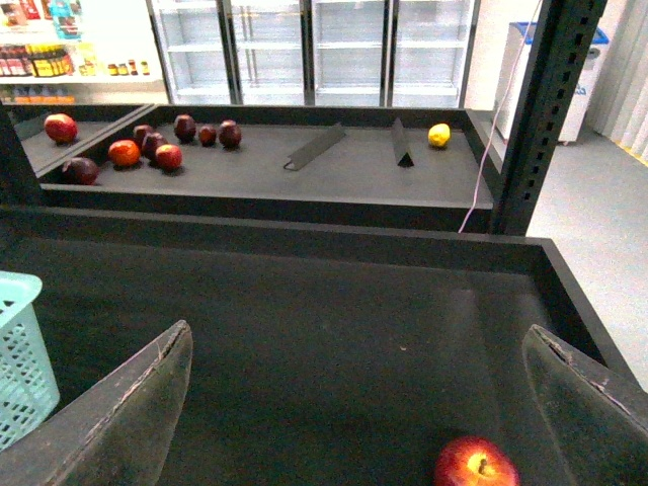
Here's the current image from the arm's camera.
**Question:** With the spot at [596, 324] as zero, what's the depth of the spot at [505, 277], in cm? Just the number.
**Answer:** 18.2

**Question:** With the spot at [449, 299] as zero, what's the depth of the spot at [74, 196], in cm? Just the number.
**Answer:** 24.1

**Question:** How far from the camera would you say the spot at [560, 306] is, in cm? Just the number.
**Answer:** 65.1

**Question:** Tell me the distance from the camera to the spot at [339, 342]. In cm, please. Just the number.
**Answer:** 63.9

